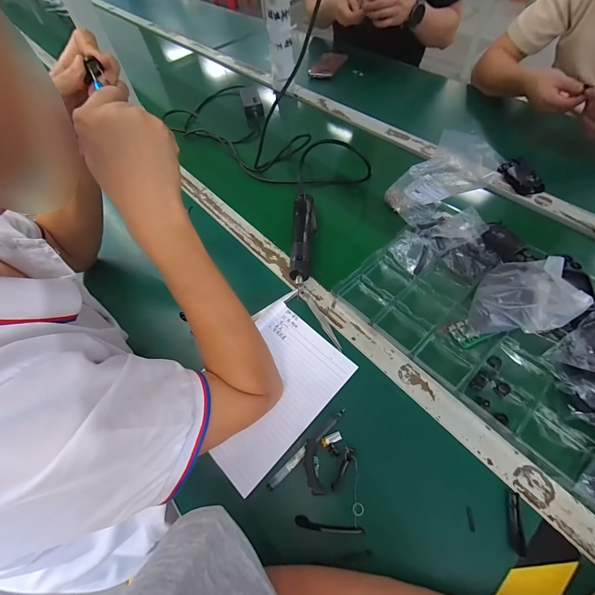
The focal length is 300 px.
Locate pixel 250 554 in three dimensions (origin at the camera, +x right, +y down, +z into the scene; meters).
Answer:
(-0.037, 0.202, 0.233)

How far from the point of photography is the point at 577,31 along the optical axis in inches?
27.28

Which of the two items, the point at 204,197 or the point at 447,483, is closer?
the point at 447,483

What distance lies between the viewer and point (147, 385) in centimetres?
23.3

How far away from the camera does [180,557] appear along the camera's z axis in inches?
7.56

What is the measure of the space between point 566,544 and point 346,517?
22.1 centimetres

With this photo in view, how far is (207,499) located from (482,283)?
0.47 meters

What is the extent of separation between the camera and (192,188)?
0.68 m

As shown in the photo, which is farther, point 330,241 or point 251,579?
point 330,241

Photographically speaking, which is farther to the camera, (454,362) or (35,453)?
(454,362)

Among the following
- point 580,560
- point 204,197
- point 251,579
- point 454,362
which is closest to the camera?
point 251,579

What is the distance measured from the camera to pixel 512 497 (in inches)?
12.74

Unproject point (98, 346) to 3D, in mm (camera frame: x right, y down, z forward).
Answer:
(-162, 40, 241)

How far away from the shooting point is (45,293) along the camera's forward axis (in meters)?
0.24

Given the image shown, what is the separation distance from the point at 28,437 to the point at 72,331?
92 millimetres

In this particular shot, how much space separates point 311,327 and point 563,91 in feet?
2.32

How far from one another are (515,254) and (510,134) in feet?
1.72

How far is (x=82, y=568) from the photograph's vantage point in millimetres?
373

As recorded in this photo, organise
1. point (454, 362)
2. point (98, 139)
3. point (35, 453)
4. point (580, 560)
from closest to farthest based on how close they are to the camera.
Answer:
1. point (35, 453)
2. point (98, 139)
3. point (580, 560)
4. point (454, 362)

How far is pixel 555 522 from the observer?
1.027 feet

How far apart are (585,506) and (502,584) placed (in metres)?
0.12

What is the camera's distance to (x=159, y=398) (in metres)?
0.23

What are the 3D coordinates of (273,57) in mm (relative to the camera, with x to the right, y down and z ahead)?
(-66, -671, 831)
